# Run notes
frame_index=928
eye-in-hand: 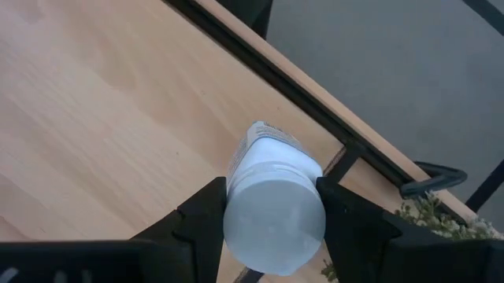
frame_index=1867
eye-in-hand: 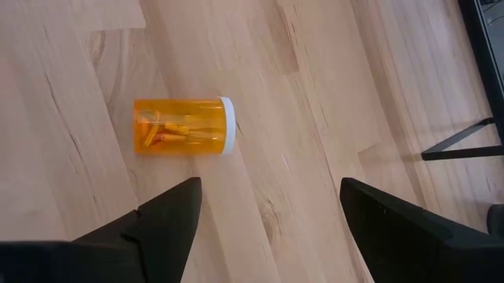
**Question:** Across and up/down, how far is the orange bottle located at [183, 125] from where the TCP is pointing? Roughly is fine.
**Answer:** I'd say 6 cm to the left and 0 cm up.

